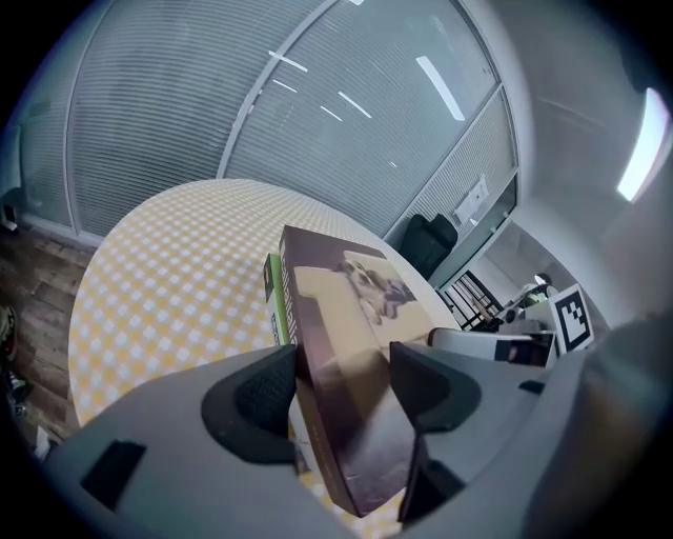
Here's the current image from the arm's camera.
Q: The spot at pixel [396, 288] vs the spot at pixel [391, 332]: is the first one nearer the camera? True or false?
A: false
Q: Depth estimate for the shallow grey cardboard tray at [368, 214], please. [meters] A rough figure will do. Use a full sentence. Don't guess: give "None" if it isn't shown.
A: None
Q: Find the brown book and give the pixel. Don't guess: give "None" if it isn't shown.
A: [351, 326]
Q: Please compute the straight-line distance between the spot at pixel [248, 173] and the spot at pixel [337, 279]. [meters] A rough figure will do. Use a full sentence.
A: The actual distance between the spot at pixel [248, 173] and the spot at pixel [337, 279] is close to 0.77 m.
Q: Point to the green book, then give the depth in meters. Don't guess: give "None" if it isn't shown.
A: [274, 303], 0.16 m
